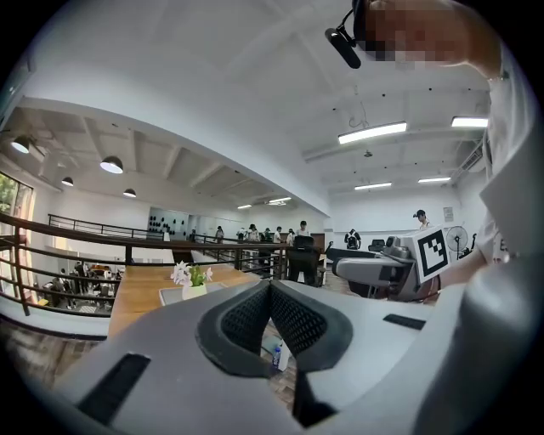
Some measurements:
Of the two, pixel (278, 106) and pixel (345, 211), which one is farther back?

pixel (345, 211)

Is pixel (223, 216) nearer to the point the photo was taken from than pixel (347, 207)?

no

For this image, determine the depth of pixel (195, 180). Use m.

5.39

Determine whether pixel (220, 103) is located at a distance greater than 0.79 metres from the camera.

yes

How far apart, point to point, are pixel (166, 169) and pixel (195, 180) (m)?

1.39

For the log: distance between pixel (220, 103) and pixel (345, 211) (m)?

5.42

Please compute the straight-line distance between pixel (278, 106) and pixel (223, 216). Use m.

5.53

